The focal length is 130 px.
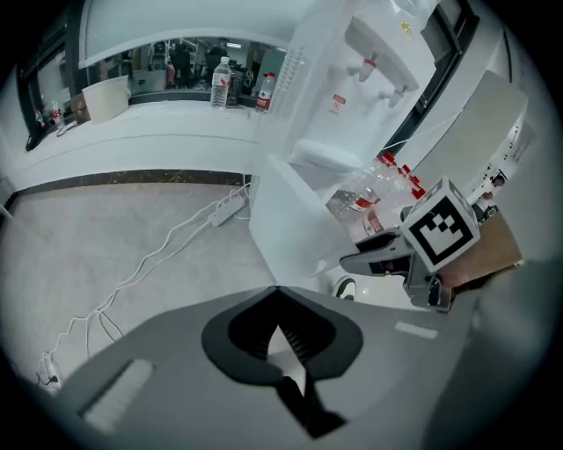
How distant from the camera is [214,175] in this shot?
0.662 m

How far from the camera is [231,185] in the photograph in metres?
0.740

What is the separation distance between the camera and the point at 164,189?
57.8 centimetres

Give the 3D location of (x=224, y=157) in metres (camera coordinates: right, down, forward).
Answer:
(-0.264, -0.321, 0.595)

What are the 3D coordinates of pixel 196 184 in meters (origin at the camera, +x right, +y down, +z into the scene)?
(-0.460, -0.216, 0.667)

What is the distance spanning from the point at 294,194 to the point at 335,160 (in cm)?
14.3

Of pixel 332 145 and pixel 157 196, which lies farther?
pixel 157 196

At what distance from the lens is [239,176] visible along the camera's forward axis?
2.305ft

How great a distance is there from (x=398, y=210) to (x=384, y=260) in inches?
23.54

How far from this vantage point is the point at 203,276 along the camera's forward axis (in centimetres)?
44.5

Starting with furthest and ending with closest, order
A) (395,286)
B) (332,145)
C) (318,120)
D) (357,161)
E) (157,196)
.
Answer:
(395,286) → (157,196) → (357,161) → (332,145) → (318,120)

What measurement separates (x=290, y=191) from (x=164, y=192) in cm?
70.3

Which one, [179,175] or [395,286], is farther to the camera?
[395,286]

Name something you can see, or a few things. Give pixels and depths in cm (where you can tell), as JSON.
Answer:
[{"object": "door panel", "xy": [281, 215]}, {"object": "power strip", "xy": [226, 208], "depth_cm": 60.3}, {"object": "white water dispenser", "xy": [357, 62]}]

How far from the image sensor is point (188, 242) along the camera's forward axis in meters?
0.492

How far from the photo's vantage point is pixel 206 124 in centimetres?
44.6

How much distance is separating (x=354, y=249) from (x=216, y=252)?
497mm

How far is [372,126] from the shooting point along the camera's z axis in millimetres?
262
